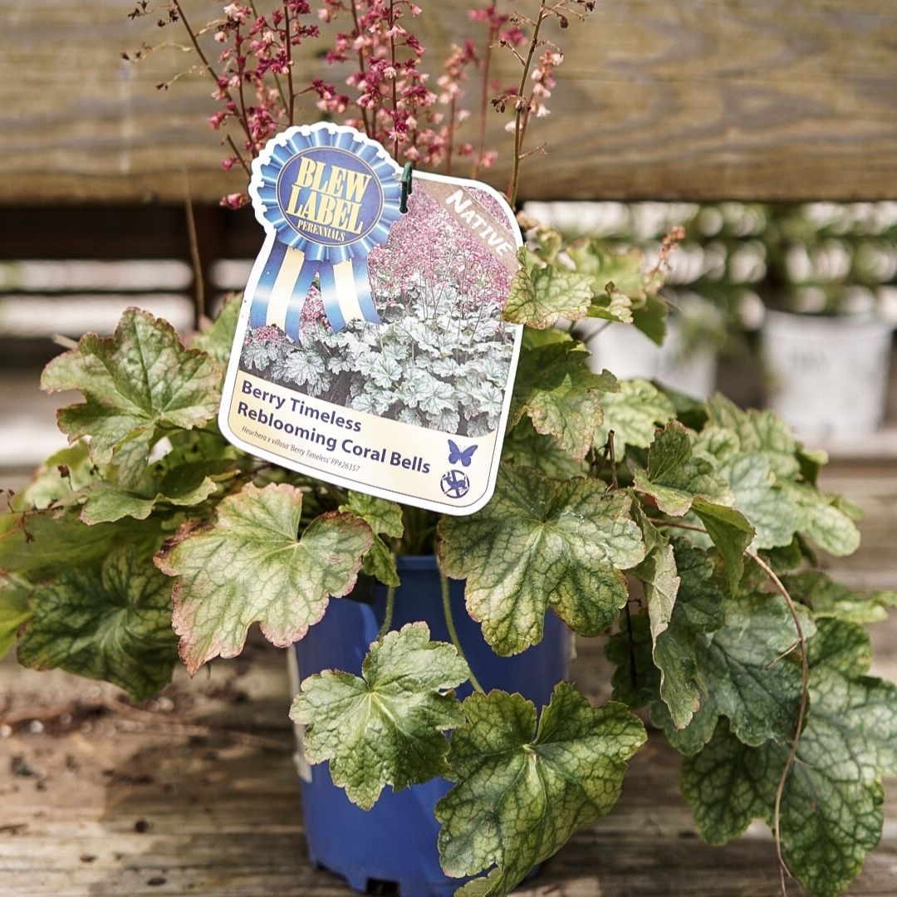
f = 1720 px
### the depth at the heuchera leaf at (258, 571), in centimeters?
57.2 cm or so.

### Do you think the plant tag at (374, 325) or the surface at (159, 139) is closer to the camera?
The plant tag at (374, 325) sits closer.

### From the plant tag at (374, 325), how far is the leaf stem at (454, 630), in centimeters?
Just about 11.3 cm.

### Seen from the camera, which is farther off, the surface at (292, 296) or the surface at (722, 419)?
The surface at (722, 419).

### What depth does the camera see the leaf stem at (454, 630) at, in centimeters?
61.5 cm, roughly.

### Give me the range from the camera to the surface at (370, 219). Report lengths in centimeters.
59.7 cm.

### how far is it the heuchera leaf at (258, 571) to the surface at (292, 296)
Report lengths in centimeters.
roughly 9.8 cm

